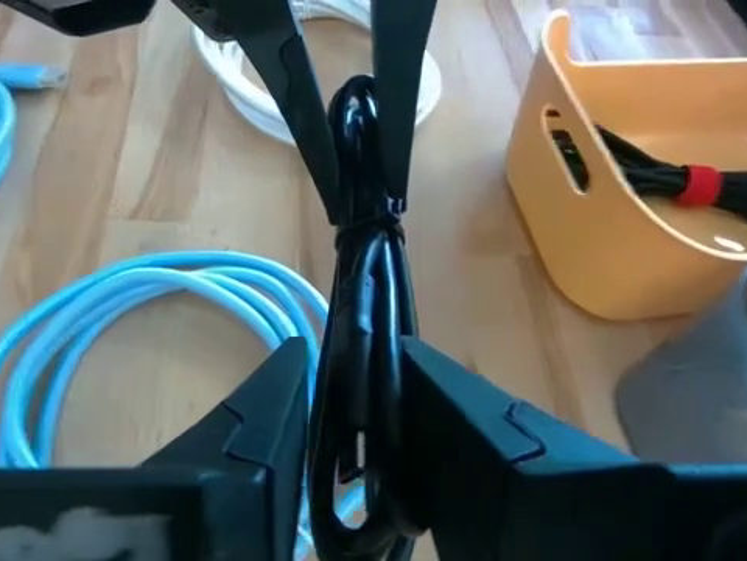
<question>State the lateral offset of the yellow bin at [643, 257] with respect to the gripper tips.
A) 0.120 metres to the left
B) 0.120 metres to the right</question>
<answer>B</answer>
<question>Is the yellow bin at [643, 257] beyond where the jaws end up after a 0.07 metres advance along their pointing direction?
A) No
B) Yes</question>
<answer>B</answer>
